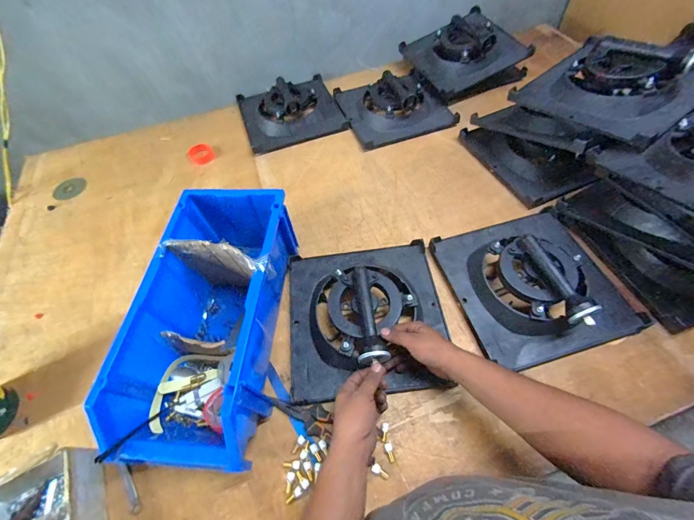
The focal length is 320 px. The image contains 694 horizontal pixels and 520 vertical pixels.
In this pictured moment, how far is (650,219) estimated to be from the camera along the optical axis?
1.946 feet

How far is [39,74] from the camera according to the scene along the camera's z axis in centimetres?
84.6

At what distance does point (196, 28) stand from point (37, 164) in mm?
628

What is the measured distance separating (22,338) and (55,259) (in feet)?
0.643

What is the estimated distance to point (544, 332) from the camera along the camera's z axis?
57.9 centimetres

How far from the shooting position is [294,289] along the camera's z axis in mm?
651

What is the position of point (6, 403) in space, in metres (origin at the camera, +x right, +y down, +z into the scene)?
(-0.598, 0.253, 0.559)

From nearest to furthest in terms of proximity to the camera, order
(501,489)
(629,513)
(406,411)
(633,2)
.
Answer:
(629,513), (501,489), (406,411), (633,2)

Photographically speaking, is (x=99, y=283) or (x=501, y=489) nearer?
(x=501, y=489)

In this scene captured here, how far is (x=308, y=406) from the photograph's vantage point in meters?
0.543

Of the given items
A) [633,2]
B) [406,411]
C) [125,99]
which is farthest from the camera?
[633,2]

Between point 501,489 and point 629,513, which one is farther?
point 501,489

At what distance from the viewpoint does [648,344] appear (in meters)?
0.574

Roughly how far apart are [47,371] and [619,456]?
893mm

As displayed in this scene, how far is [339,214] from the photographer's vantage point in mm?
783

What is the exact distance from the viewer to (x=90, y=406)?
41.6 cm

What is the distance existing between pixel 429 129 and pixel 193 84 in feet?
2.379

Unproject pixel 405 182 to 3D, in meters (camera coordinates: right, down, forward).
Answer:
(0.153, -0.202, 0.829)

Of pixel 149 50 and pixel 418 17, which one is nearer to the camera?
pixel 149 50

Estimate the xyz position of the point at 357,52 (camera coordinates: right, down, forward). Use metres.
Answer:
(0.037, -0.693, 1.062)

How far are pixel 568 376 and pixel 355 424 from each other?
0.404 meters

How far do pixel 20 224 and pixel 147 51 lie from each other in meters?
0.571

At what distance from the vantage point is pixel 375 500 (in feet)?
1.555
